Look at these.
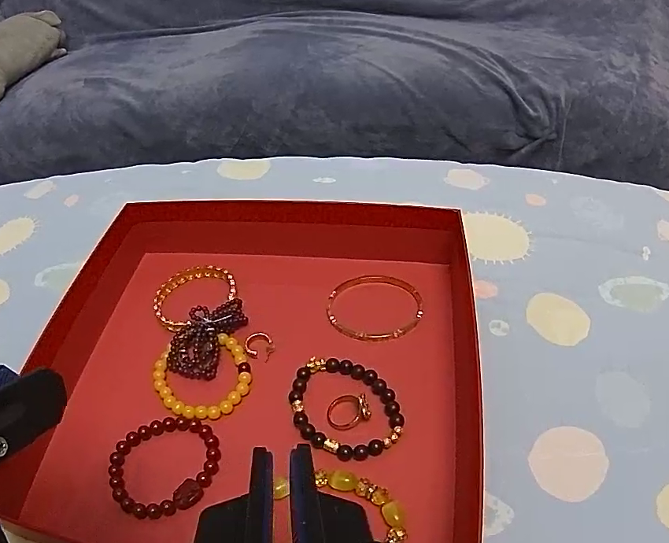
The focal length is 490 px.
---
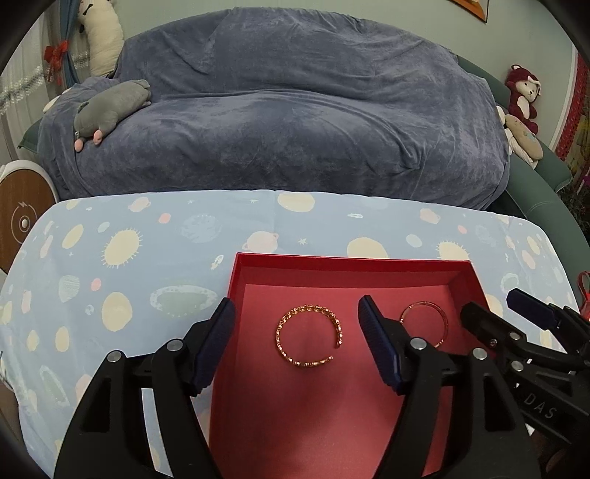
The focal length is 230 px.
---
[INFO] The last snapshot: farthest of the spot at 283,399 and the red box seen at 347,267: the red box seen at 347,267
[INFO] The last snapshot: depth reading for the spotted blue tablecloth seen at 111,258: 22.0 cm
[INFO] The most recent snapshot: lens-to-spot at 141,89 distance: 71.7 cm
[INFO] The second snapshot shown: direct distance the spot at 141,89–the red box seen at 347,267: 120.1 cm
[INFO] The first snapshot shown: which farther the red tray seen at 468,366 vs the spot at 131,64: the spot at 131,64
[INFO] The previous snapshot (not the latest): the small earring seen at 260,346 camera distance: 29.6 cm
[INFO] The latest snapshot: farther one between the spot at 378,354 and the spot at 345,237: the spot at 345,237
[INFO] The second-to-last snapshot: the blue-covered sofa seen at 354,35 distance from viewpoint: 90.6 cm
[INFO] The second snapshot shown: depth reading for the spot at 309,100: 74.5 cm
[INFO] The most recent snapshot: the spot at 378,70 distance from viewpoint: 80.9 cm
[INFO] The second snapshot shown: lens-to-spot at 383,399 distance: 14.7 cm
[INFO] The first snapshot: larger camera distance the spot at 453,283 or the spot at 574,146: the spot at 574,146
